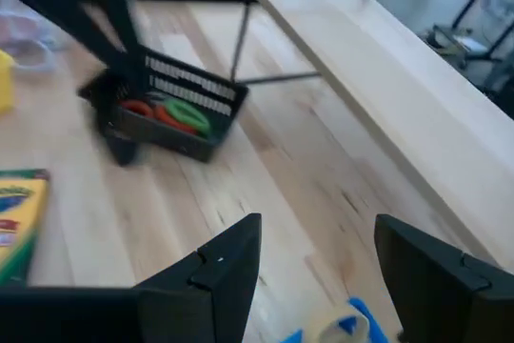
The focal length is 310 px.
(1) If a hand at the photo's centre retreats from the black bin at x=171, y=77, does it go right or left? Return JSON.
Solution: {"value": "right"}
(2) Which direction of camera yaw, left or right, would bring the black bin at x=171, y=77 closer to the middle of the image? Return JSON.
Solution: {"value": "left"}
